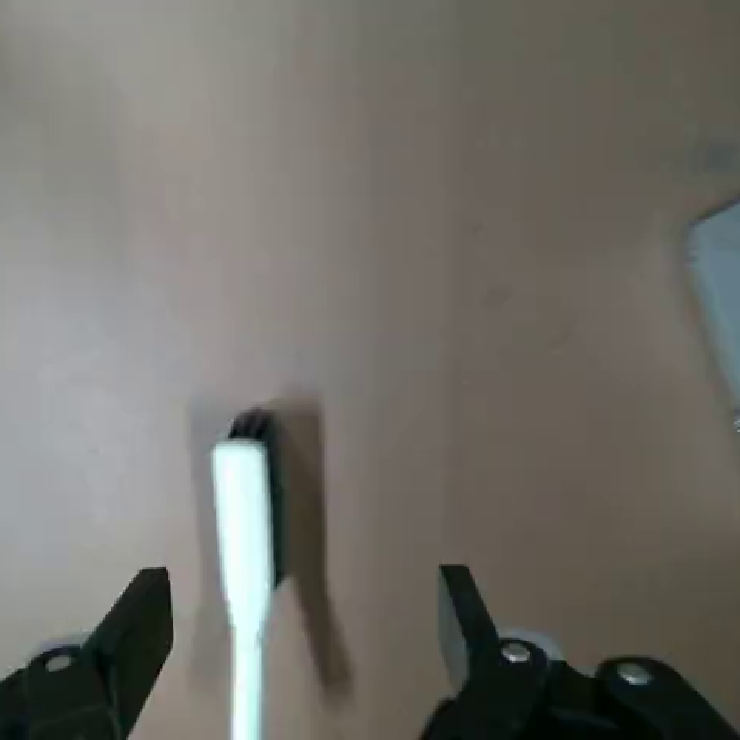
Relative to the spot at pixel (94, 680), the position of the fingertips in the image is higher.
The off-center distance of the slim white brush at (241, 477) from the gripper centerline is 63 millimetres to the left.
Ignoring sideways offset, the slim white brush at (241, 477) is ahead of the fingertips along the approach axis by 262 millimetres.
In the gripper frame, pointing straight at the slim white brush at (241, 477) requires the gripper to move down.
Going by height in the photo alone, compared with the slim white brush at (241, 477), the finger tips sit lower.
